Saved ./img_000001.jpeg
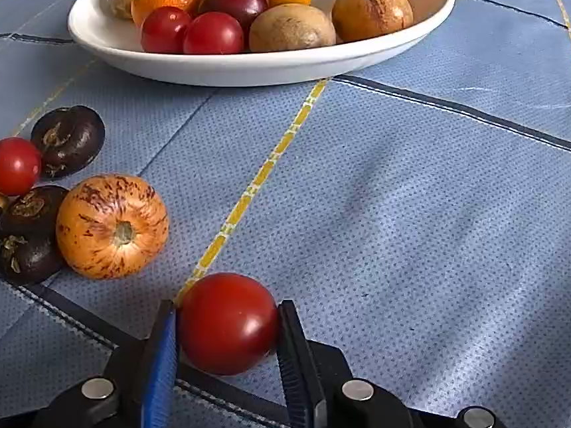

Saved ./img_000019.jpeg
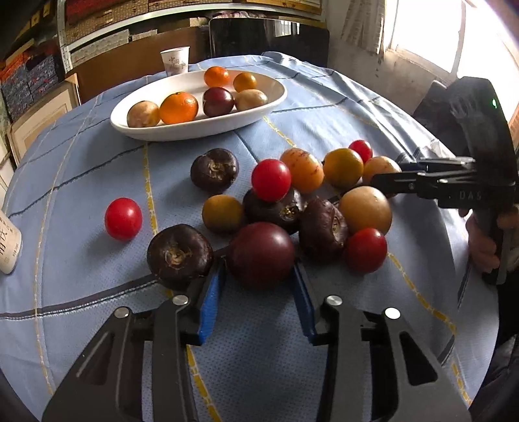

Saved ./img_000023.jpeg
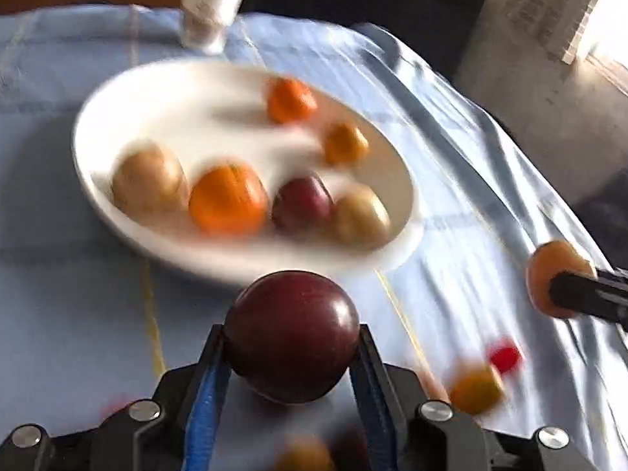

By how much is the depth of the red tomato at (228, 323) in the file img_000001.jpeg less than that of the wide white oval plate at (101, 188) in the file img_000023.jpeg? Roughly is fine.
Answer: 105 mm.
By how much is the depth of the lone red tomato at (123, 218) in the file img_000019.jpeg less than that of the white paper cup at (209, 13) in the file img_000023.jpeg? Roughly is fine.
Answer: 281 mm.
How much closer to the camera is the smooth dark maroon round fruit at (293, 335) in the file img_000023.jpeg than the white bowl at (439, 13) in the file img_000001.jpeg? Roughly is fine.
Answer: 73 mm.
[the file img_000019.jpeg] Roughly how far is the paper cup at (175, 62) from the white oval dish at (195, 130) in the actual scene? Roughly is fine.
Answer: 352 mm.
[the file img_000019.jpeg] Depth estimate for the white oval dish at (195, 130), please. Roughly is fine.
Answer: 175 mm.
